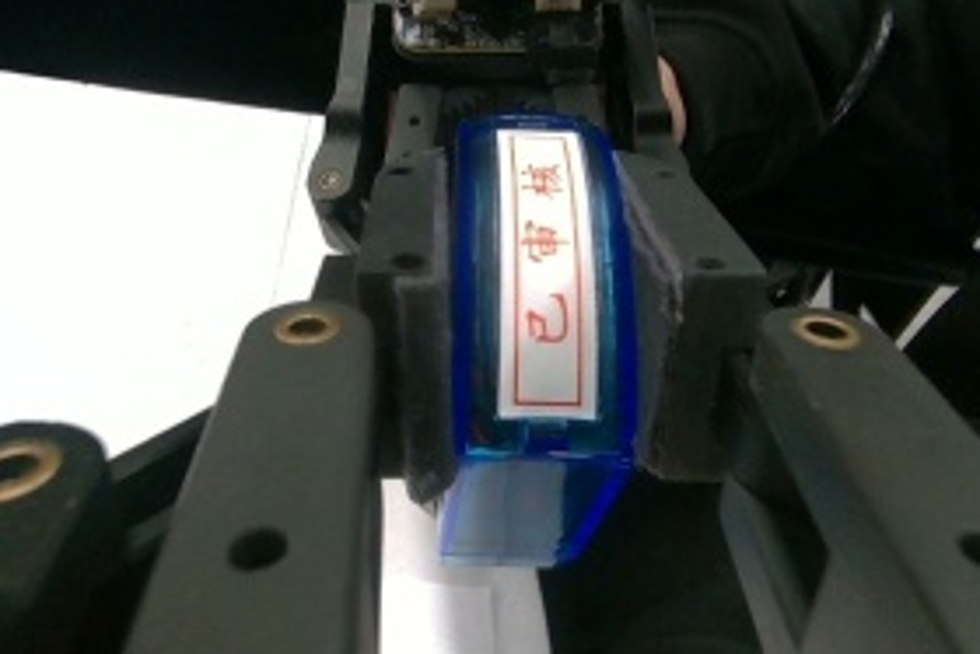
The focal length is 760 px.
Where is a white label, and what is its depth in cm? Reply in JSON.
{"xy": [547, 295], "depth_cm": 9.8}
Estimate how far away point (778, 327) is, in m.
0.080
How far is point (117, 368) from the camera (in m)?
0.307
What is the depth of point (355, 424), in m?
0.066
